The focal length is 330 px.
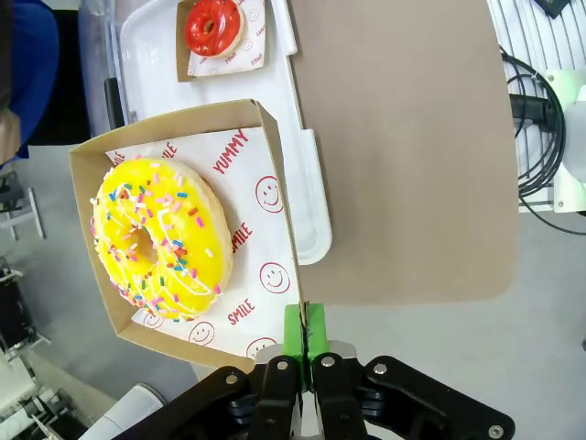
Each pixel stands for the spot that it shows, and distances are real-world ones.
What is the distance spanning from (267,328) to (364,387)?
0.278ft

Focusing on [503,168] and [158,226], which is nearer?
[158,226]

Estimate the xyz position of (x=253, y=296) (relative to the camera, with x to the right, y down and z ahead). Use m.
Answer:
(-0.021, 0.039, 0.171)

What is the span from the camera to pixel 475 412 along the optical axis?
0.07 metres

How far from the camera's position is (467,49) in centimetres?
31.8

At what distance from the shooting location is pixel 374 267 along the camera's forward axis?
0.45 m

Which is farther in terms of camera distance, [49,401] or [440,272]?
[49,401]

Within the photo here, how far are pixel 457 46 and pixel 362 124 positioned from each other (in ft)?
0.52

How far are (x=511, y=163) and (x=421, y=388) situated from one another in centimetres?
36.4

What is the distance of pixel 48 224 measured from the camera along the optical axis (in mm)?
2379

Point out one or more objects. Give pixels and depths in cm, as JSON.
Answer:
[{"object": "white paper liner", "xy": [258, 196], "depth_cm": 15.5}, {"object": "yellow sprinkled donut", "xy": [160, 240], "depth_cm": 14.5}, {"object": "cardboard tray", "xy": [175, 131], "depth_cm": 15.6}]

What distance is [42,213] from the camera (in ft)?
7.83

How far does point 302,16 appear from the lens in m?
0.37

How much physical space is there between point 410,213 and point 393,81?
16.7cm

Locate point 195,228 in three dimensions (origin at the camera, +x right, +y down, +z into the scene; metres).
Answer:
(-0.043, 0.002, 0.144)

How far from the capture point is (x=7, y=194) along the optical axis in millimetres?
2382

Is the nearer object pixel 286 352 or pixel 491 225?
pixel 286 352

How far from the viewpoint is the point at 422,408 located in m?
0.08
